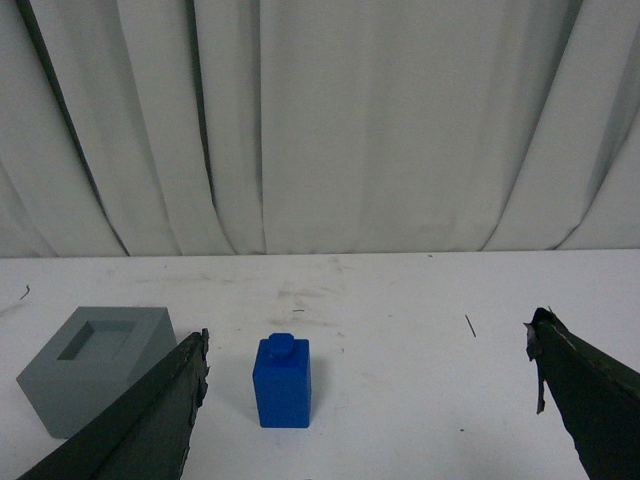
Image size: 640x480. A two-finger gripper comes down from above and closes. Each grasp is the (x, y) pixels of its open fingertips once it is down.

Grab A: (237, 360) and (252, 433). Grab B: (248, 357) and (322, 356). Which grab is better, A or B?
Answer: B

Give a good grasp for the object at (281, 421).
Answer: [[244, 367], [323, 372]]

